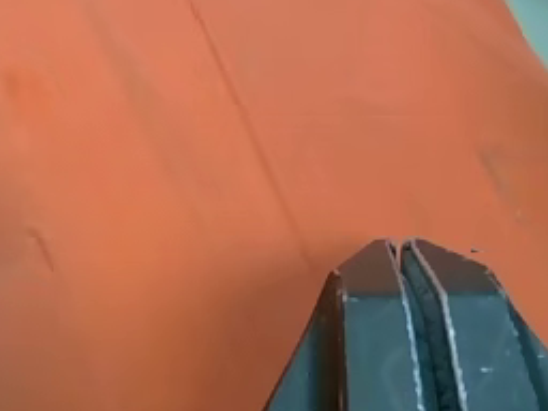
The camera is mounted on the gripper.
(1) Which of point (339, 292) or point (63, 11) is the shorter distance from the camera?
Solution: Point (339, 292)
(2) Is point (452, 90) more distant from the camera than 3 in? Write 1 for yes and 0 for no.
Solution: 1
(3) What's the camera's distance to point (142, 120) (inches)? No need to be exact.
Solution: 4 in
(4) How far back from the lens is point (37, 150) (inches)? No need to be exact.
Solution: 4 in
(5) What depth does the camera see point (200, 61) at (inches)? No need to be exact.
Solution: 4 in
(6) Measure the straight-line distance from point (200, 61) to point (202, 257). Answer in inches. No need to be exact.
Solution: 1 in
